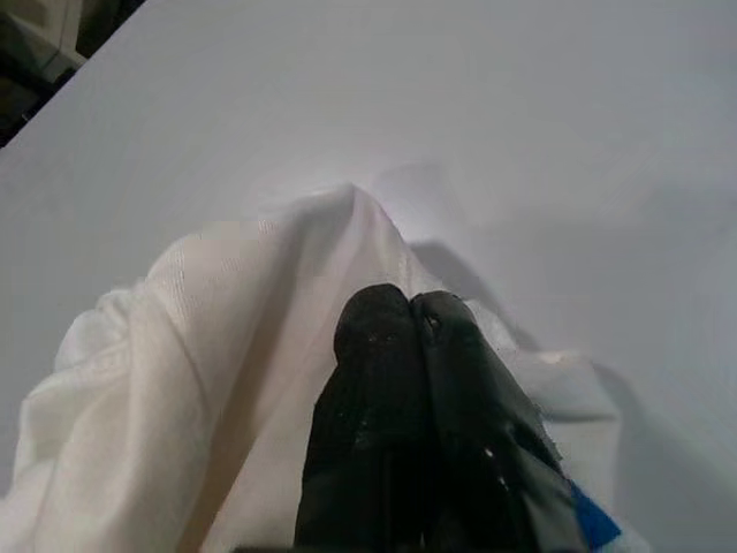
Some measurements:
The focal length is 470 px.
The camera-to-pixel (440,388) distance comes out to 6.6 centimetres.
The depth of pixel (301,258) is 12.7 centimetres.
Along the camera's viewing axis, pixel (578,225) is 12.6 centimetres out.
